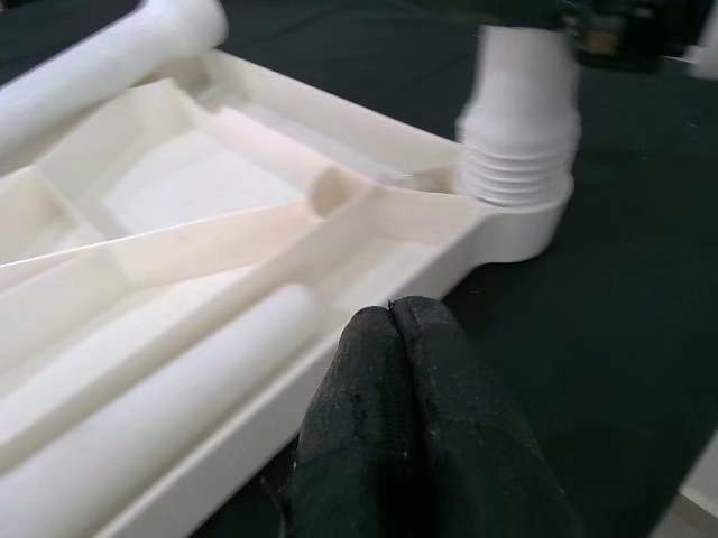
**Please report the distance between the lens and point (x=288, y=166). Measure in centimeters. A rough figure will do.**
Approximately 28 centimeters.

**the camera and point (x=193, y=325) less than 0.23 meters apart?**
Yes.

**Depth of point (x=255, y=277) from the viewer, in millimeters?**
Approximately 197 millimeters.

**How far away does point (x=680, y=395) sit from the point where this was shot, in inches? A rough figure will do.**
Approximately 7 inches.

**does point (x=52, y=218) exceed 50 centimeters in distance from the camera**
No.

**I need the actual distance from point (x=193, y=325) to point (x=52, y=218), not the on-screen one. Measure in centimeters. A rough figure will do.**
Approximately 16 centimeters.

